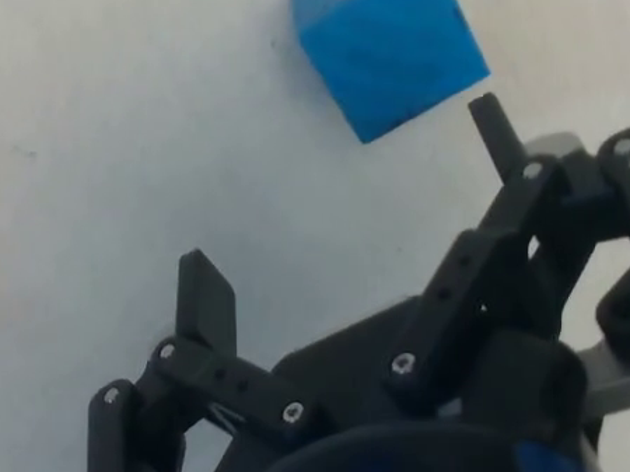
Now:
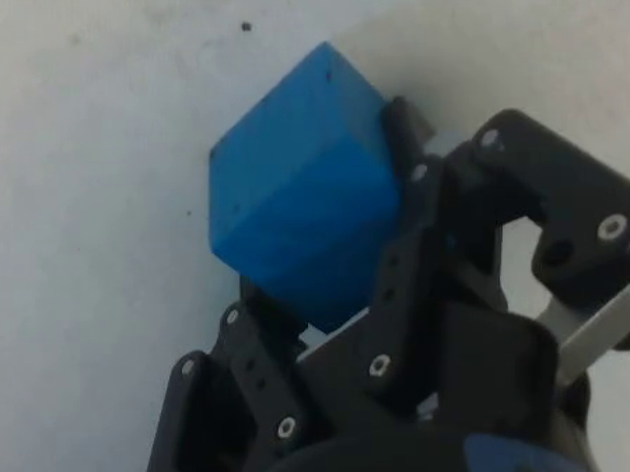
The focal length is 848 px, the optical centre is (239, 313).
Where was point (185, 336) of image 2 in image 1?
[239, 171]
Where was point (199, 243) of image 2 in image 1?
[273, 74]
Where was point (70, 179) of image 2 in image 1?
out of view
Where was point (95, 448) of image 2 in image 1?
[131, 282]
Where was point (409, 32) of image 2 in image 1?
out of view
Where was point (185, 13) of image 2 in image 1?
out of view
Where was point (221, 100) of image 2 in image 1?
out of view
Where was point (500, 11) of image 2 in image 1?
out of view
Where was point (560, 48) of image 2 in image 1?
out of view
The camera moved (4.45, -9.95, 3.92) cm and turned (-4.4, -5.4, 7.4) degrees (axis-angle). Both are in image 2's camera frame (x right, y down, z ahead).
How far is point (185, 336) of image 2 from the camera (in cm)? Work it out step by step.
Match in image 1: (239, 171)
Lens distortion: small
With the camera's turn undone = (239, 171) rotated by (4.4, 5.4, -7.4) degrees = (297, 99)
Parallax in y = 99 - 336 = -237 px
Pixels from centre = 99 - 313 = -214 px
Depth = (focal length * move down - pixels from centre * move ahead) / parallax = (848 * (-9.95) - (-214) * 3.92) / (-237) = (-8437.6 - (-838.88)) / (-237) = -7598.72 / (-237) = 32.1 cm
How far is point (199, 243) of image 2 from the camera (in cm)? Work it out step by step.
Match in image 1: (273, 74)
Lens distortion: small
With the camera's turn undone = (273, 74) rotated by (4.4, 5.4, -7.4) degrees = (319, -7)
Parallax in y = -7 - 243 = -250 px
Pixels from centre = -7 - 313 = -320 px
Depth = (focal length * move down - pixels from centre * move ahead) / parallax = (848 * (-9.95) - (-320) * 3.92) / (-250) = (-8437.6 - (-1254.4)) / (-250) = -7183.2 / (-250) = 28.7 cm
